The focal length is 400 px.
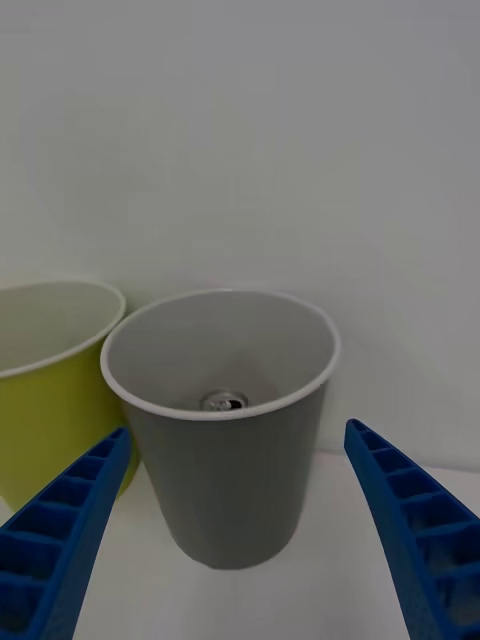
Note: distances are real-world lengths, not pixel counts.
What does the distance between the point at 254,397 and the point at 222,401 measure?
0.039 m

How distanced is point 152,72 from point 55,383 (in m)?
0.297

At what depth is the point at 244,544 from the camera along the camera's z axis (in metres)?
0.373

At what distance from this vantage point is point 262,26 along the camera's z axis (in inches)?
12.81

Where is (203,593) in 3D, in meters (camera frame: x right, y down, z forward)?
(-0.031, 0.261, 0.375)

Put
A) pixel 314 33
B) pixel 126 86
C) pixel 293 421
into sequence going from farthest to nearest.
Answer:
pixel 126 86
pixel 314 33
pixel 293 421

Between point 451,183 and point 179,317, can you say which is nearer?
point 451,183

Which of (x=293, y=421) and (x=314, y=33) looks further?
(x=314, y=33)

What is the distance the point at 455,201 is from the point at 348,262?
0.106 meters

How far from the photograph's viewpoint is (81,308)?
482 mm

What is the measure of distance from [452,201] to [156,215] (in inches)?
11.15

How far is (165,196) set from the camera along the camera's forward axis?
40.3 cm

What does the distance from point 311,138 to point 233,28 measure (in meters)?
0.113

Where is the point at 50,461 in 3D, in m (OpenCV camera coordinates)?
(-0.184, 0.137, 0.386)

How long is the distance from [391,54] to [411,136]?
2.52 inches

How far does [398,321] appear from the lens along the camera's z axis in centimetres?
41.2

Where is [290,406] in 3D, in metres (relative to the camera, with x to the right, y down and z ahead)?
(0.038, 0.059, 0.276)

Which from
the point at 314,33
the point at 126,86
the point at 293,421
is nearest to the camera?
the point at 293,421

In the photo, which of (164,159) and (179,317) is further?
(179,317)

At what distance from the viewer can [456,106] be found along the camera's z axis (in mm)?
313

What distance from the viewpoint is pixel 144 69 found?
36.1 centimetres

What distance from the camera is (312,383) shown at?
288 mm

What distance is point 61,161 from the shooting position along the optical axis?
41.6cm
